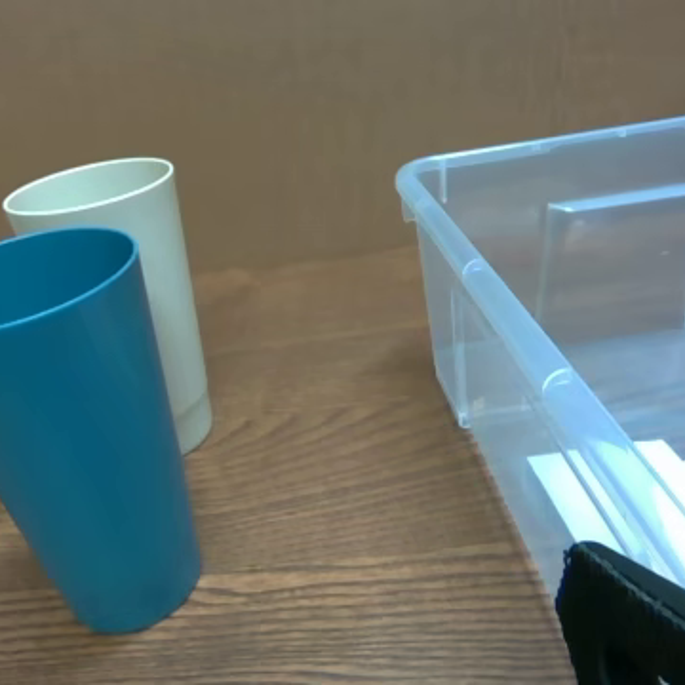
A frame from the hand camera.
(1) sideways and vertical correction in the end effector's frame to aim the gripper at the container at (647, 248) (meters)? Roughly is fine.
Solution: It's 0.23 m right and 0.04 m down in the gripper's frame.
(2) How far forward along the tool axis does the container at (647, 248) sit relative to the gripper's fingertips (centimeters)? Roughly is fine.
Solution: 29 cm or so.
